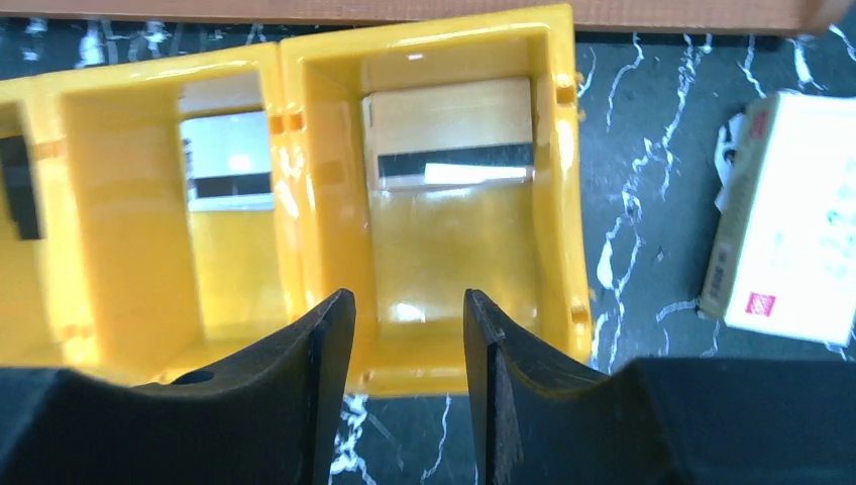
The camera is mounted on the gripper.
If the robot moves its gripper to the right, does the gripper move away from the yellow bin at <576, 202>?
No.
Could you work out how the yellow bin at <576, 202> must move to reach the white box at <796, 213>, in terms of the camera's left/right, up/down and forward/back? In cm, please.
11 right, 0 down and 2 forward
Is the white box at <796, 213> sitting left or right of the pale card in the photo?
right
